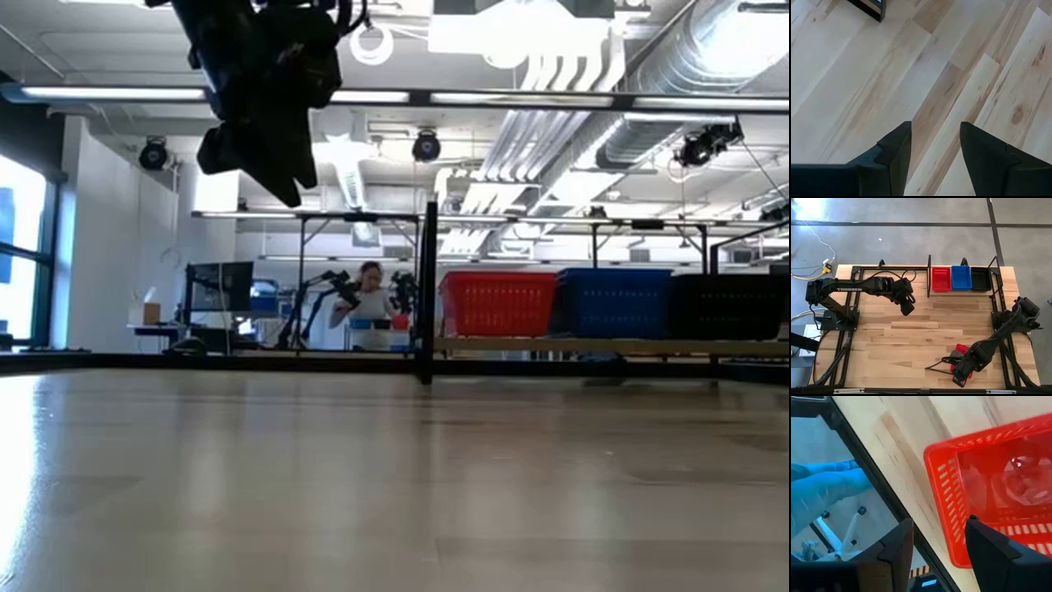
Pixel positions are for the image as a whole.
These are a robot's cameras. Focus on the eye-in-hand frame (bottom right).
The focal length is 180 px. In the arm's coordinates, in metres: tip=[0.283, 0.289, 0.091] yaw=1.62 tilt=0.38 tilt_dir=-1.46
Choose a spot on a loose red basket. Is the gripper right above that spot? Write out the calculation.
Loose red basket: at (1007, 489)
Where the gripper would land: (965, 481)
Error right in the picture ≈ 0.043 m
Error up in the picture ≈ -0.005 m
Picture right, in the arm's axes = (cos(yaw), sin(yaw)) = (cos(1.62), sin(1.62)) = (-0.049, 0.999)
Picture up, in the arm's axes = (-sin(yaw), cos(yaw)) = (-0.999, -0.049)
Move = error right × picture right + error up × picture up = 0.043 × (-0.049, 0.999) + (-0.005) × (-0.999, -0.049) = (0.003, 0.043) m
New position = tip + move = (0.283, 0.289) + (0.003, 0.043) = (0.286, 0.332) m
Distance to move = √(0.003² + 0.043²) = 0.043 m
Lined up (within 0.02 m)? 0.043 ≥ 0.02, so no
